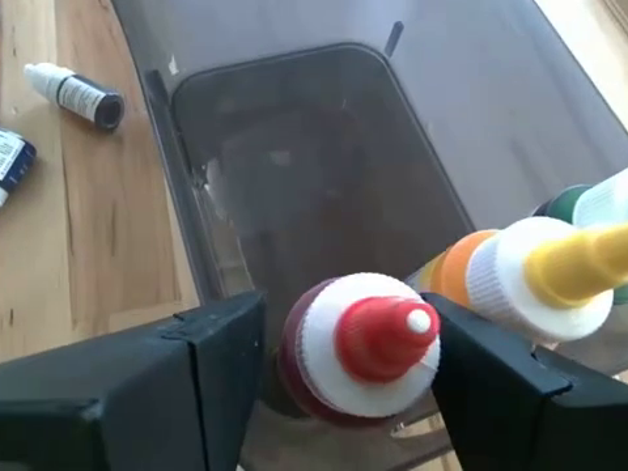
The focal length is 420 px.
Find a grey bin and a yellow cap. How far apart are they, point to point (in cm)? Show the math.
Grey bin: at (376, 124), depth ≈ 21.5 cm
Yellow cap: at (592, 262), depth ≈ 8.0 cm
Difference in the image plane ≈ 6.4 cm
Depth difference = 21.5 - 8.0 = 13.5 cm
Distance = √(difference in the image plane² + depth difference²) = √(6.4² + 13.5²) = 14.9 cm
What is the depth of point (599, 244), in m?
0.079
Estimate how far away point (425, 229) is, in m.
0.198
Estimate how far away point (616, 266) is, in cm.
7.8
